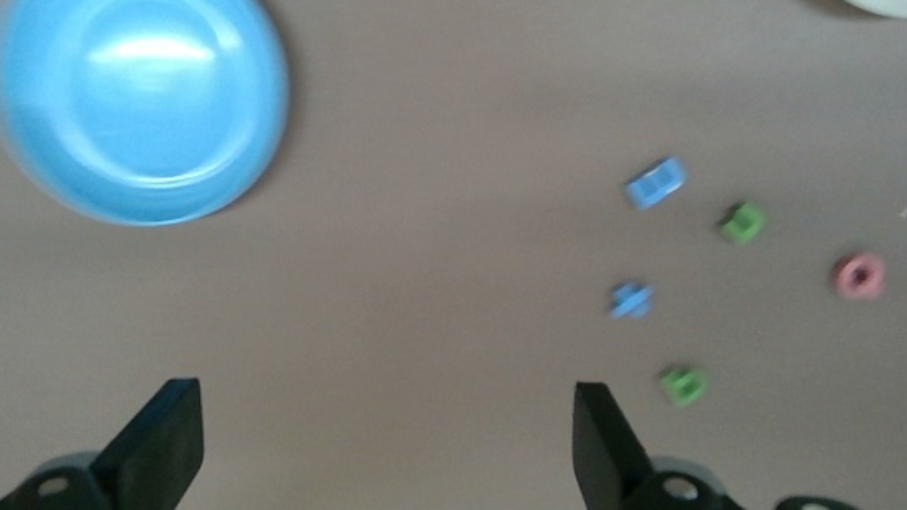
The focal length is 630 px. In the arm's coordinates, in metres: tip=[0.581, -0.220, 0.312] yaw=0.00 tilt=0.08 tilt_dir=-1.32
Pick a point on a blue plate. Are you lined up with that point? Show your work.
Blue plate: pixel (139, 82)
Going straight down, the gripper lands at: (405, 192)
Offset right in the picture ≈ -0.190 m
Offset up in the picture ≈ 0.086 m
Picture right, in the arm's axes = (cos(yaw), sin(yaw)) = (cos(0.00), sin(0.00)) = (1.000, 0.000)
Picture up, in the arm's axes = (-sin(yaw), cos(yaw)) = (0.000, 1.000)
Move = offset right × picture right + offset up × picture up = -0.190 × (1.000, 0.000) + 0.086 × (0.000, 1.000) = (-0.190, 0.086) m
Target = tip + move = (0.581, -0.220) + (-0.190, 0.086) = (0.391, -0.134) m
Length of the move = √((-0.190)² + 0.086²) = 0.209 m
Lined up (within 0.02 m)? 0.209 ≥ 0.02, so no
